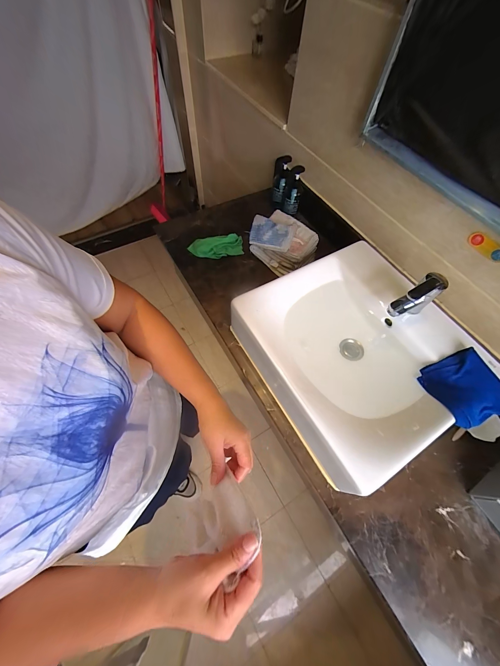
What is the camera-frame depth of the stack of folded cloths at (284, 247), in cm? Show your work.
Edges: (253, 218), (312, 260)
Actual size across the view ≈ 22.4 cm
Size in pixels = √((312 - 253)² + (260 - 218)²) = 72 px
Focal length ≈ 250 px
Distance = focal length · actual size / size in pixels = 250 · 22.4 / 72 = 77.8 cm
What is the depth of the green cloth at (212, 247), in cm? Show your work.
Edges: (188, 251), (242, 242)
Actual size across the view ≈ 17.5 cm
Size in pixels = √((242 - 188)² + (251 - 242)²) = 55 px
Distance = focal length · actual size / size in pixels = 250 · 17.5 / 55 = 79.5 cm
